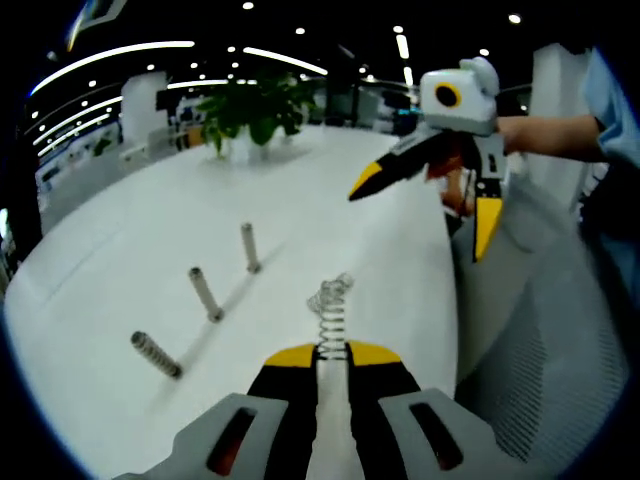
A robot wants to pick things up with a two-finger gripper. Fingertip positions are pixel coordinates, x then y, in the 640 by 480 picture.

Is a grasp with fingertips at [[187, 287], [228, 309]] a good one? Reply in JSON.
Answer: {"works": true}

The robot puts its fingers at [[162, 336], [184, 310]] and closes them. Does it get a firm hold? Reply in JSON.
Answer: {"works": false, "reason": "misses"}

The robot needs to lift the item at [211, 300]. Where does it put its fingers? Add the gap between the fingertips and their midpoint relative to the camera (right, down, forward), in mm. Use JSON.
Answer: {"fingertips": [[188, 295], [226, 299]], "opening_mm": 40, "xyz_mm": [-104, 45, 160]}

